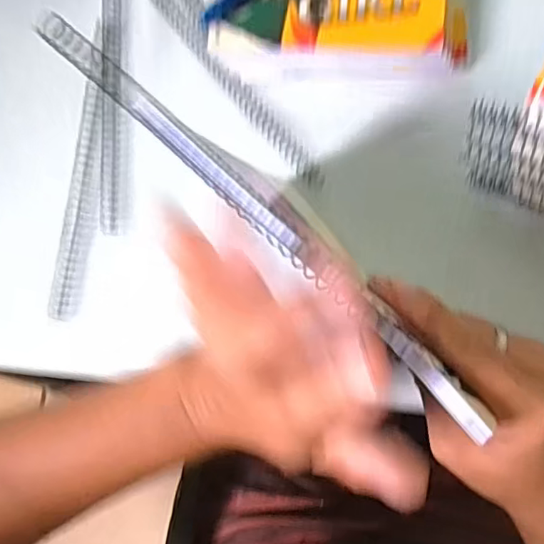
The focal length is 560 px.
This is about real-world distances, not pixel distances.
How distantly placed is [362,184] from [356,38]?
86 mm

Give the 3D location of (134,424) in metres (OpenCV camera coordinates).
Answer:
(-0.060, 0.073, 0.260)

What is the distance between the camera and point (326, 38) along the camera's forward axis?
0.374 m

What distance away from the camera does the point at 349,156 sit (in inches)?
15.16

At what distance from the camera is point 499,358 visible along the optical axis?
203 millimetres

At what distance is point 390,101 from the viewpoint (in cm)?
37.7

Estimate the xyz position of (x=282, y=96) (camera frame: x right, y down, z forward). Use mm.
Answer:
(14, -109, 399)

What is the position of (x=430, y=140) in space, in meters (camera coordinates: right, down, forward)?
(0.108, -0.081, 0.372)

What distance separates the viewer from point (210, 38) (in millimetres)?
392

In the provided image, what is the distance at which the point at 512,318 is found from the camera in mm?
338

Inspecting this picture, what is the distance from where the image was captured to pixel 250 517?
1.455ft

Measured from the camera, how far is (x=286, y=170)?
1.276 ft

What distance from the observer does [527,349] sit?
0.224m
